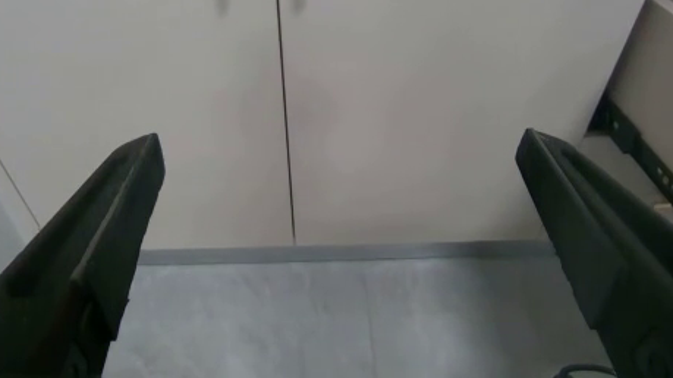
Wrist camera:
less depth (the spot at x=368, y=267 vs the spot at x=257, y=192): The spot at x=257, y=192
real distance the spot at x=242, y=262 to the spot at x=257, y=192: 241 mm
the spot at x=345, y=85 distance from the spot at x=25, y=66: 367 mm
